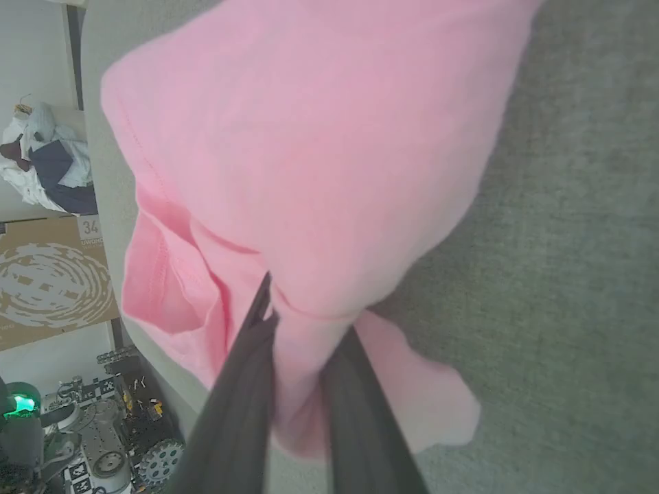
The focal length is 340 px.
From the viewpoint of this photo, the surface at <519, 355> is 10.2 cm away.
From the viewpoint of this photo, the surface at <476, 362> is 11.0 cm away.
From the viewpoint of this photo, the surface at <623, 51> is 7.7 cm away.
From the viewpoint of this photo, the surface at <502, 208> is 9.7 cm away.
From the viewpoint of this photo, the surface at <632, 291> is 8.4 cm away.
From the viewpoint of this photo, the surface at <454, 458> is 12.3 cm away.
